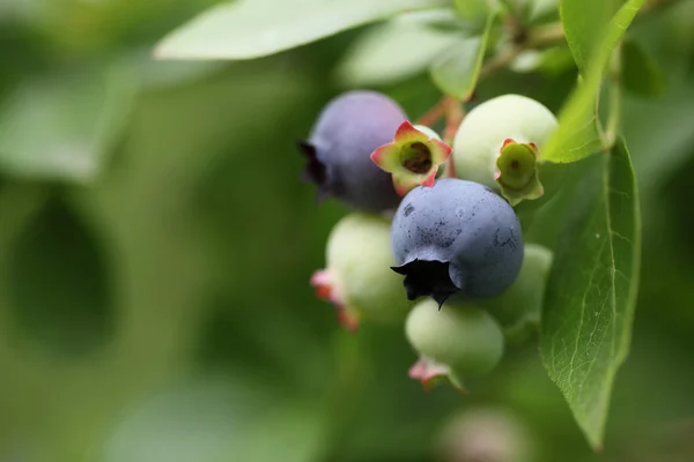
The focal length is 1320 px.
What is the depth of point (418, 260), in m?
0.133
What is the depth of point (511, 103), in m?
0.138
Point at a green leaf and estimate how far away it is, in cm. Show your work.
Position in the image: (593, 290)
Edge pixels: (591, 445), (619, 140)
Size in the image = √((619 - 591)² + (445 - 140)²) = 306 px
Real size ≈ 3.3 cm
Depth = focal length · real size / size in the image = 1320 · 3.3 / 306 = 14.2 cm
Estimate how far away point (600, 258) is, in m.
0.142
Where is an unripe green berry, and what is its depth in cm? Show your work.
Position in the image: (361, 272)
Edge pixels: (351, 214), (370, 319)
Size in the image = √((370 - 351)² + (319 - 214)²) = 107 px
Real size ≈ 1.2 cm
Depth = focal length · real size / size in the image = 1320 · 1.2 / 107 = 14.8 cm
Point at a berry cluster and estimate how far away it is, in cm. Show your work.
Position in the image: (433, 226)
Edge pixels: (384, 95), (481, 372)
Size in the image = √((481 - 384)² + (372 - 95)²) = 293 px
Real size ≈ 3.2 cm
Depth = focal length · real size / size in the image = 1320 · 3.2 / 293 = 14.4 cm
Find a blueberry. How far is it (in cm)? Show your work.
Position in the image: (456, 241)
Edge pixels: (392, 226), (522, 259)
Size in the image = √((522 - 392)² + (259 - 226)²) = 134 px
Real size ≈ 1.3 cm
Depth = focal length · real size / size in the image = 1320 · 1.3 / 134 = 12.8 cm
